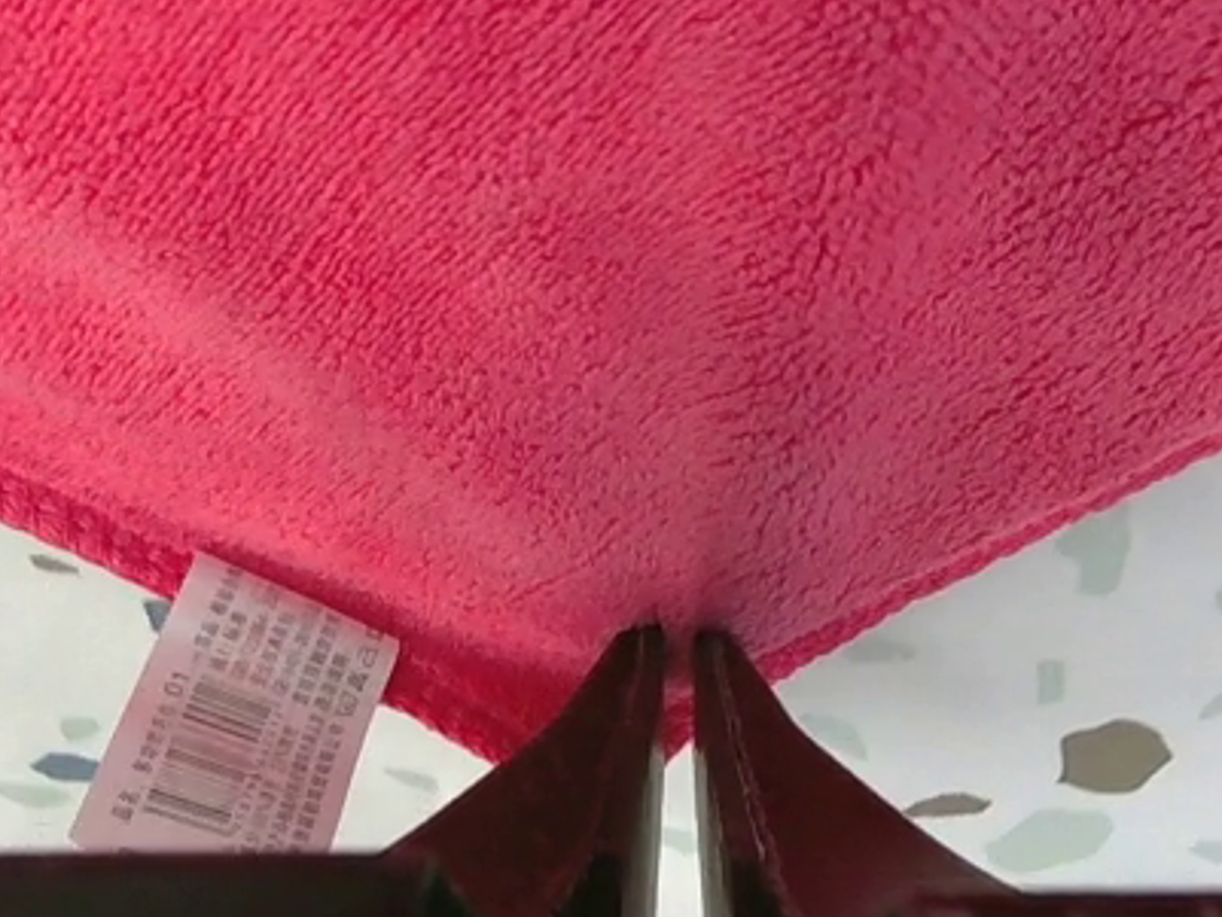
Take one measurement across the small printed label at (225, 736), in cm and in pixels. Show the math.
True size ≈ 2.6 cm
Opposite edges: (133, 696), (345, 788)
Size in the image = √((345 − 133)² + (788 − 696)²) = 231 px
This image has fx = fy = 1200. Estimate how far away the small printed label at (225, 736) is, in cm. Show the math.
Distance from the camera = focal length × true size ÷ size in the image = 1200 × 2.6 ÷ 231 = 13.5 cm
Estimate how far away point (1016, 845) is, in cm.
19.1
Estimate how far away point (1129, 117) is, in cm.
9.5
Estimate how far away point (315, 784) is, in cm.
13.7
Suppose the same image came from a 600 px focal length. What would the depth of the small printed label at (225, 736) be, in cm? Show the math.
Distance from the camera = focal length × true size ÷ size in the image = 600 × 2.6 ÷ 231 = 6.8 cm
